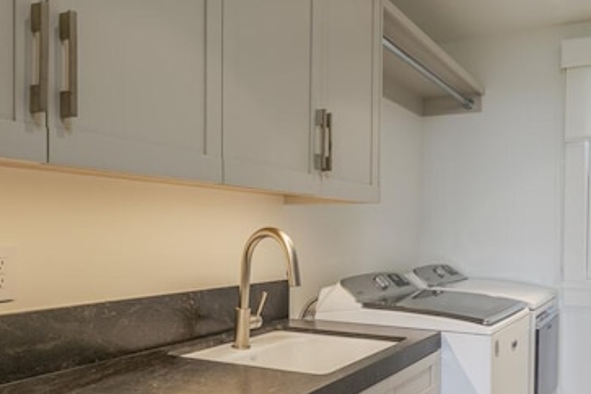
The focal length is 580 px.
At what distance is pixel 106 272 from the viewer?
1.54 meters

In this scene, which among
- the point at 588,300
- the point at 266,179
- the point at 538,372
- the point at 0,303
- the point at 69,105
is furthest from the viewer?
the point at 588,300

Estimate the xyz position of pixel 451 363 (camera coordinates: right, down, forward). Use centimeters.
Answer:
(55, 59, 198)

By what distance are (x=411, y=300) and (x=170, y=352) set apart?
1.10m

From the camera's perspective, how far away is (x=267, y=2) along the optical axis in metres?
1.60

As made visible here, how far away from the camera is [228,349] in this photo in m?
1.70

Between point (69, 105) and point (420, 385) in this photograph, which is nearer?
point (69, 105)

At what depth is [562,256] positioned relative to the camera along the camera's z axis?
3.17 metres

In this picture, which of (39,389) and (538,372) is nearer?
(39,389)

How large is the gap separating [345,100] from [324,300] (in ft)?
2.60

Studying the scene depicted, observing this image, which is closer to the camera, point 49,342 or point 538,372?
point 49,342

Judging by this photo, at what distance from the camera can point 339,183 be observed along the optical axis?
1944mm

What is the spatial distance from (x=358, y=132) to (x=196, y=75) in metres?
0.86

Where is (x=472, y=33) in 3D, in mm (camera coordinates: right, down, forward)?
(1059, -968, 3455)

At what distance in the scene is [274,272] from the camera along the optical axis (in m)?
2.21

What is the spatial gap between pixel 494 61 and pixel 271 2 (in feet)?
7.36

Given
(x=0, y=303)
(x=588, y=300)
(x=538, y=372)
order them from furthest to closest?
(x=588, y=300), (x=538, y=372), (x=0, y=303)

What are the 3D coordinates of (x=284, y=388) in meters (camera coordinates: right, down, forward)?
(-0.02, 0.41, 1.22)

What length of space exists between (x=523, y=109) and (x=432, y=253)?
3.29 feet

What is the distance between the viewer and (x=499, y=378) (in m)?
2.01

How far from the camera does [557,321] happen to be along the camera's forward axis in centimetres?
310

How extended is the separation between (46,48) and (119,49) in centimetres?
17

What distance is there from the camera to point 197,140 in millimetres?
1348
